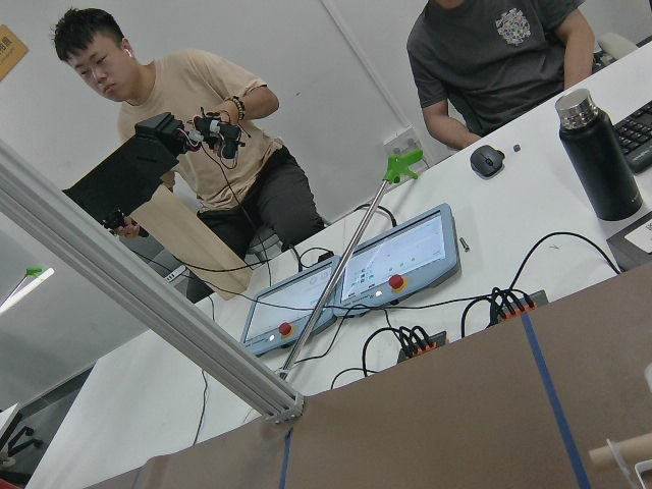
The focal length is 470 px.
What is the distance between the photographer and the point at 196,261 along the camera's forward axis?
140.3cm

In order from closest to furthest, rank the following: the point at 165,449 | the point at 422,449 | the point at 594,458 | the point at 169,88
the point at 594,458, the point at 422,449, the point at 165,449, the point at 169,88

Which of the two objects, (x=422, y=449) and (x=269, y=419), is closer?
(x=422, y=449)

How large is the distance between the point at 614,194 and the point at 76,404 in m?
1.738

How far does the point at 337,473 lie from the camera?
0.641 meters

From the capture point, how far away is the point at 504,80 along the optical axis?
1.426 meters

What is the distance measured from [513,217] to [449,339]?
291 mm

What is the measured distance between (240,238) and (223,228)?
7.5 cm

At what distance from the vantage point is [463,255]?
0.950 m

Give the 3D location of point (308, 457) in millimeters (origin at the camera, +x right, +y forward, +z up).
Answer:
(-28, 691, -316)

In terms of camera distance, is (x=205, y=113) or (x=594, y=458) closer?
(x=594, y=458)

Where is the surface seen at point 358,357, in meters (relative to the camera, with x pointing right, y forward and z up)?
(0.061, 0.934, -0.226)

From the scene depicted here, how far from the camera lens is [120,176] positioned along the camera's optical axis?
1252 millimetres

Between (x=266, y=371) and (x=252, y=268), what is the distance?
2.686 feet

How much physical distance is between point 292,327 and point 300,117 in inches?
63.87

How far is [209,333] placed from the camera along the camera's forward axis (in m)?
0.663

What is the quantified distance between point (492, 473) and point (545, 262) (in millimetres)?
415

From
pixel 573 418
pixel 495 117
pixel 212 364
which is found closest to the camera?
pixel 573 418

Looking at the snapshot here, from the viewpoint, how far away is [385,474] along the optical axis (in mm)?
594

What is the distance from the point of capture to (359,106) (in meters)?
2.422

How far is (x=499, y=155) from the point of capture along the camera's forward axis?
107.1 cm

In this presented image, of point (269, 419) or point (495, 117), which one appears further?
point (495, 117)

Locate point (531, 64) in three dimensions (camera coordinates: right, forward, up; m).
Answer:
(0.600, 1.385, 0.525)
